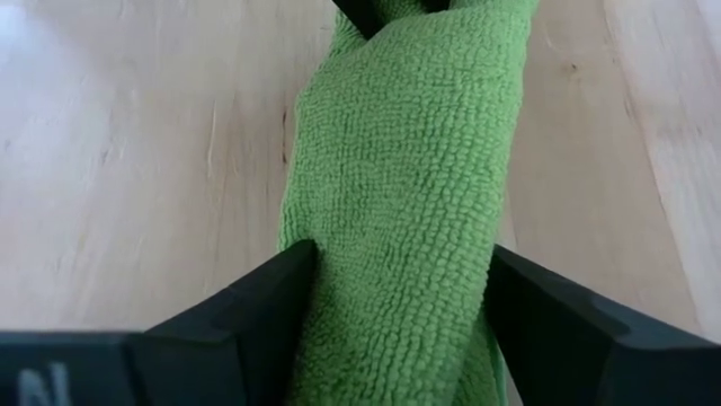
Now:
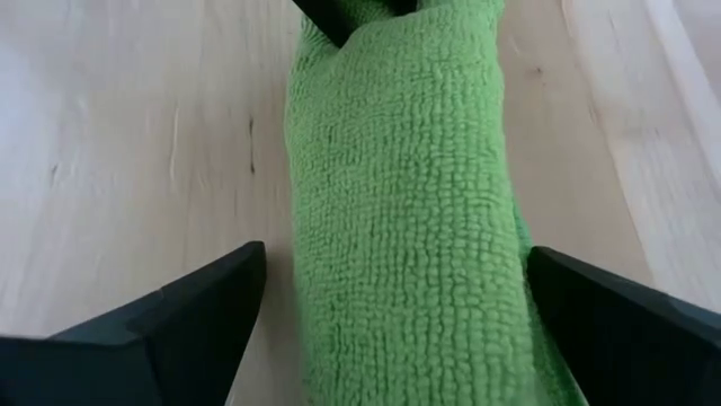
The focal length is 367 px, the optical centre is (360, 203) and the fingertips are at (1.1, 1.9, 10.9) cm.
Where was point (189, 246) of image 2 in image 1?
[222, 233]
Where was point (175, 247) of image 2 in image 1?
[209, 233]
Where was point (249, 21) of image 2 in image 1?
[285, 15]
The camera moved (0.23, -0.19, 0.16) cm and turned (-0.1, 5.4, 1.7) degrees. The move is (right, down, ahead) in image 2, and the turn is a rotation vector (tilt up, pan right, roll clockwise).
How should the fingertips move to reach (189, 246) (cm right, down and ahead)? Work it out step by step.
In image 1: (222, 233)
Lens distortion: small
With the camera's turn undone = (222, 233) rotated by (0.1, -5.4, -1.7) degrees = (182, 238)
Disparity in y = 238 - 246 = -8 px, too small to triangulate
Estimated depth ≈ 10.5 cm
Right of the camera = (x - centre x) * depth / focal length = (189 - 360) * 10.5 / 367 = -4.9 cm
Down from the camera = (y - centre y) * depth / focal length = (246 - 203) * 10.5 / 367 = 1.2 cm
Offset = (right, down, depth) - fingertips = (-4.9, 1.2, 10.5) - (1.1, 1.9, 10.9) = (-6.0, -0.7, -0.4) cm
If I closed now, would that point be between the fingertips? no
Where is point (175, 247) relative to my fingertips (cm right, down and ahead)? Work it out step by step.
In image 1: (209, 233)
Lens distortion: small
With the camera's turn undone = (209, 233) rotated by (0.1, -5.4, -1.7) degrees = (168, 239)
Disparity in y = 239 - 247 = -8 px, too small to triangulate
Estimated depth ≈ 10.5 cm
Right of the camera = (x - centre x) * depth / focal length = (175 - 360) * 10.5 / 367 = -5.3 cm
Down from the camera = (y - centre y) * depth / focal length = (247 - 203) * 10.5 / 367 = 1.3 cm
Offset = (right, down, depth) - fingertips = (-5.3, 1.3, 10.5) - (1.1, 1.9, 10.9) = (-6.4, -0.6, -0.4) cm
If I closed now, would that point be between the fingertips? no
